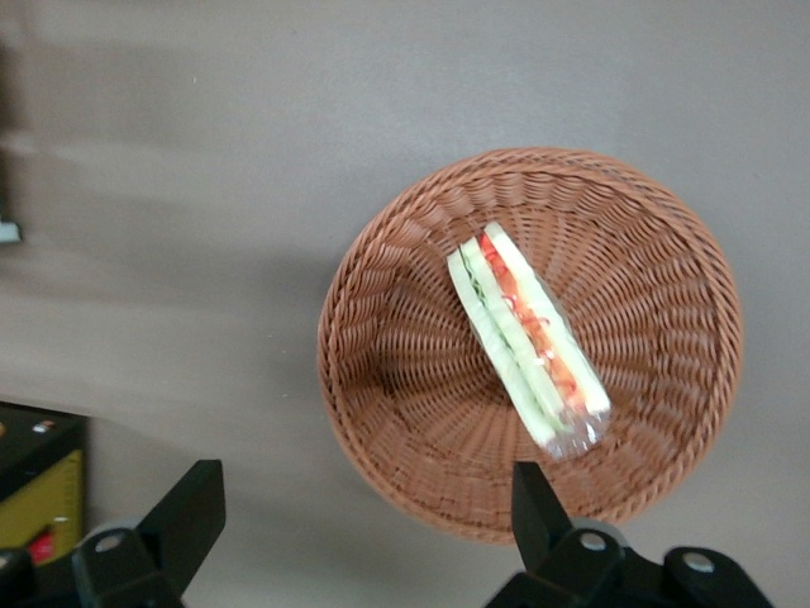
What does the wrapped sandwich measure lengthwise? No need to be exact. Estimated 16 cm.
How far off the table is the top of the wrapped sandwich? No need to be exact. It reaches 14 cm.
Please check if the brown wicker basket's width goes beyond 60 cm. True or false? False.
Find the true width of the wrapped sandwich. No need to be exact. 5 cm or so.
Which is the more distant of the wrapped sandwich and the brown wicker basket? Looks like the brown wicker basket.
